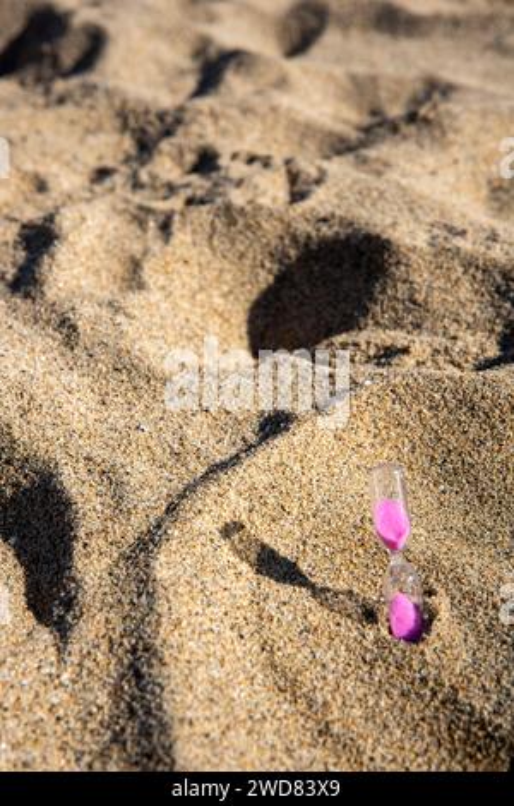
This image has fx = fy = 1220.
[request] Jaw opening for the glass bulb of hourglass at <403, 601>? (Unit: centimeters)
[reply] Approx. 1.5 cm
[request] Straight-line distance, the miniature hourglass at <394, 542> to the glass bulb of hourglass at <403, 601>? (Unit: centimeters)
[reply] Approx. 2.5 cm
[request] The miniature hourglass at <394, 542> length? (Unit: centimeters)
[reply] Approx. 7.6 cm
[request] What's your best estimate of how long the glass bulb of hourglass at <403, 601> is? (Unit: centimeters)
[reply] Approx. 3.7 cm
